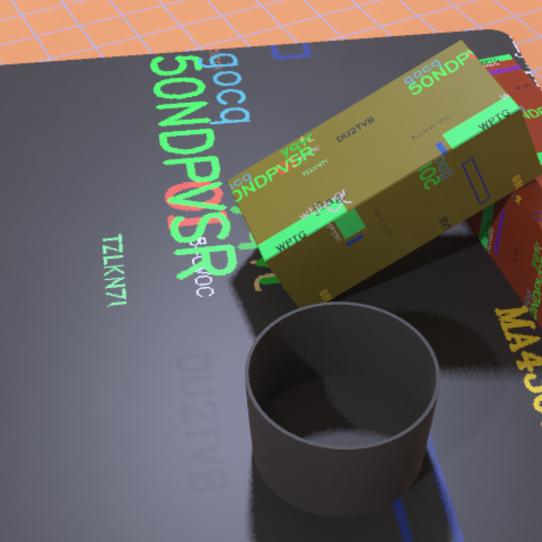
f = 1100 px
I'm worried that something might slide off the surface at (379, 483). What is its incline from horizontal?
87°.

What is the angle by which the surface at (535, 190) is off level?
0°.

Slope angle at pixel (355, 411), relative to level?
0°.

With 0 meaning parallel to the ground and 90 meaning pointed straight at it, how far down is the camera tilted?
43°.

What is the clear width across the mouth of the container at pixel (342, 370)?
6 centimeters.

